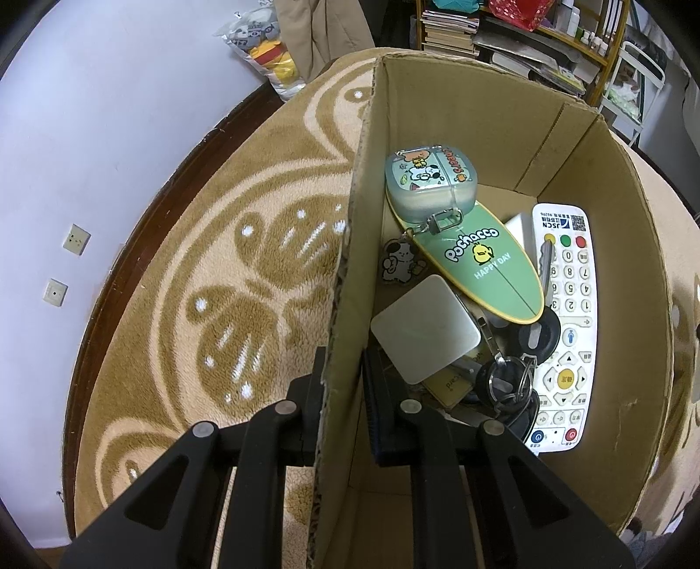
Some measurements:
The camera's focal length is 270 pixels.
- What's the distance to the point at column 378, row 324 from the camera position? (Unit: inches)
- 5.8 inches
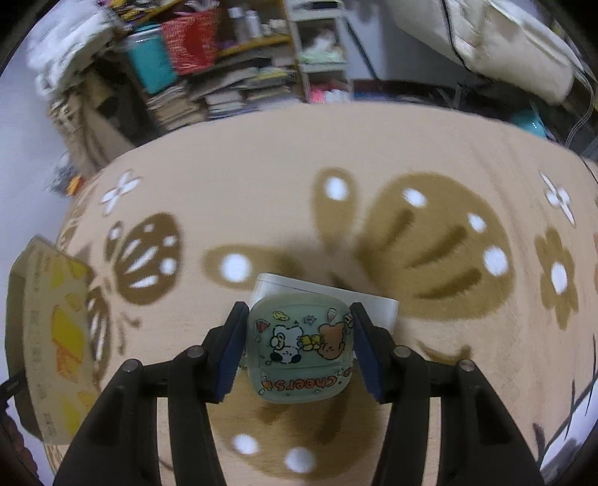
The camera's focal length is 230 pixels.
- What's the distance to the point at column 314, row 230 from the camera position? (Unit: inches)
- 7.9 inches
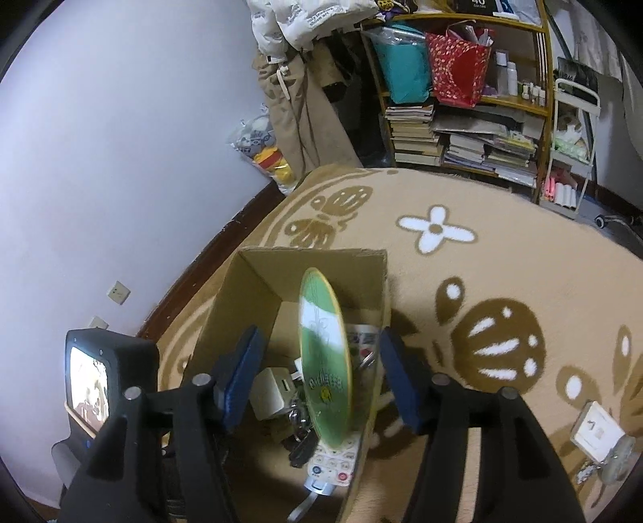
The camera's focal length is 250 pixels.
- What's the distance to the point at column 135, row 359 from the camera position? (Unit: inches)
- 3.4 inches
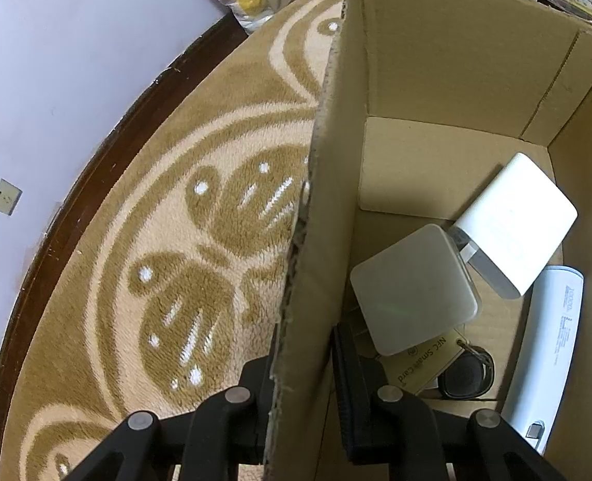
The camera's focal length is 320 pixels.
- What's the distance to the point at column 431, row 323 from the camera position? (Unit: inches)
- 5.0 inches
